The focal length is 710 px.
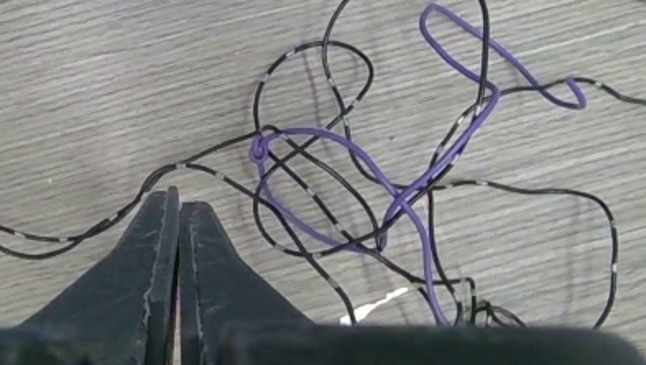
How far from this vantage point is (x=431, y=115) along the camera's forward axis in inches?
9.82

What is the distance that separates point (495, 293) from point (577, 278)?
0.03 meters

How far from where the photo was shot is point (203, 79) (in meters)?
0.23

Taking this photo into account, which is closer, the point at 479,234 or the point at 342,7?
the point at 342,7

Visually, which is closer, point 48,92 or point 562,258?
point 48,92

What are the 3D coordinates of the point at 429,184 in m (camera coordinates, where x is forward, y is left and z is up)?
(0.241, -0.033, 0.000)

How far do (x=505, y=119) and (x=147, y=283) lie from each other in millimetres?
184

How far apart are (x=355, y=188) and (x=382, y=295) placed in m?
0.04

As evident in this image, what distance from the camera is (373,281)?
24.5 cm

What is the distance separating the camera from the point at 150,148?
9.07 inches

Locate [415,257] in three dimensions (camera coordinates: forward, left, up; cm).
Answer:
(24.8, -2.9, -2.4)

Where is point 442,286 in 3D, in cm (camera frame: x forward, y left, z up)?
(25.0, -3.8, -3.4)

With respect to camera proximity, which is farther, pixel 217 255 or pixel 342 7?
pixel 342 7

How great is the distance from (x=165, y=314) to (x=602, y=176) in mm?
207

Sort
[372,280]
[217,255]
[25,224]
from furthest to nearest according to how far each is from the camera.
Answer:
[372,280] → [25,224] → [217,255]

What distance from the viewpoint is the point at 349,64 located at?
0.24m

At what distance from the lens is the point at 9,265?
221mm

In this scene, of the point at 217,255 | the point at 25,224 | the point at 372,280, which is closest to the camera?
the point at 217,255

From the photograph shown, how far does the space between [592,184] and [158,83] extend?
0.15 metres

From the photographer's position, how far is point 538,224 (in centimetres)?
25.7

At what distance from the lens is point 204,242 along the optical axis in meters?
0.11

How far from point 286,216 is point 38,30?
0.340ft

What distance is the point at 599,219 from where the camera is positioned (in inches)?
10.27
